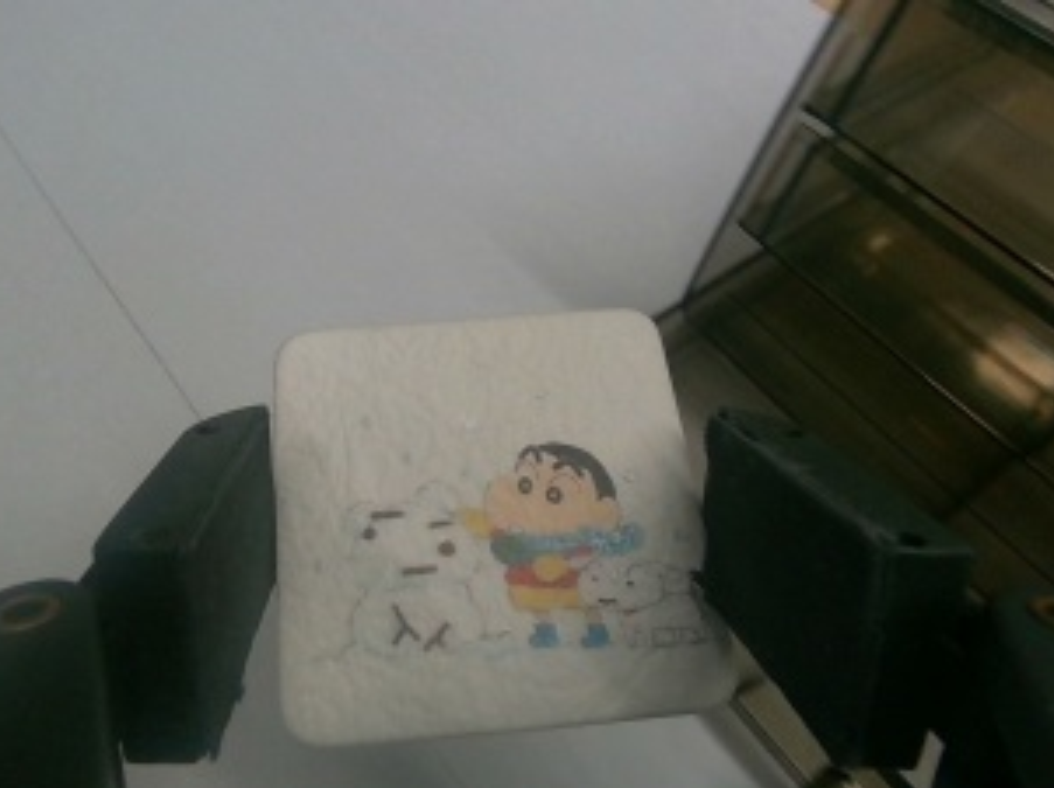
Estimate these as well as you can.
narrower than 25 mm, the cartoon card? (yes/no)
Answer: no
